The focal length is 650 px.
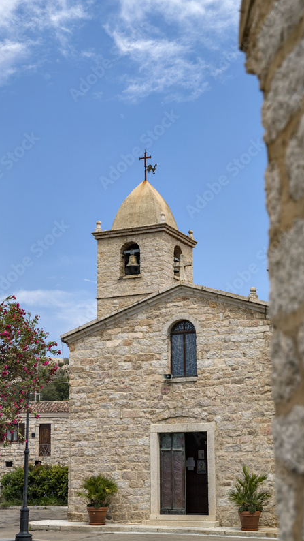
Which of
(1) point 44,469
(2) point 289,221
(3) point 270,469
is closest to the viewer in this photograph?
(2) point 289,221

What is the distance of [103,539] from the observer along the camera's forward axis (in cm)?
1451

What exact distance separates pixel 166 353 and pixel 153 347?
46 cm

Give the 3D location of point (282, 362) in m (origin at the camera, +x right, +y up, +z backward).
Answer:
(0.42, -0.29, -2.08)

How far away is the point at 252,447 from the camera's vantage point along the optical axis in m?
16.0

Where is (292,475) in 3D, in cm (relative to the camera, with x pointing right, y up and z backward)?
(43, -63, -198)

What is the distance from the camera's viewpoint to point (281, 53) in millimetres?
2192

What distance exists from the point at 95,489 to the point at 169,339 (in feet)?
14.5

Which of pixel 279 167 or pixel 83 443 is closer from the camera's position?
pixel 279 167

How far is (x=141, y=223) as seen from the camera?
28181 millimetres

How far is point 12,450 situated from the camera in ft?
114

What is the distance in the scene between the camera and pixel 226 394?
16.6 metres

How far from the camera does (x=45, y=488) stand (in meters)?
26.6

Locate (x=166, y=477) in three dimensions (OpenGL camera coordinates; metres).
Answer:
(0.38, -5.46, -17.04)

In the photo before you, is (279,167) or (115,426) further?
(115,426)

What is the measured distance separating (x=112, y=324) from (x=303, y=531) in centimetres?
1672

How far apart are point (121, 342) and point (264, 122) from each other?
16195mm

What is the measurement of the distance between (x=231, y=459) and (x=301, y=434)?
15.0m

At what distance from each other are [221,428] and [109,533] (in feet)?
12.4

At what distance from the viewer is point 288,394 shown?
2.04 metres

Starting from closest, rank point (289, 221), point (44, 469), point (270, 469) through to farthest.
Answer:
point (289, 221), point (270, 469), point (44, 469)

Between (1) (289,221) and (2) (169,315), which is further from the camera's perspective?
(2) (169,315)

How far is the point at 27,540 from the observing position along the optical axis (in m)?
12.5
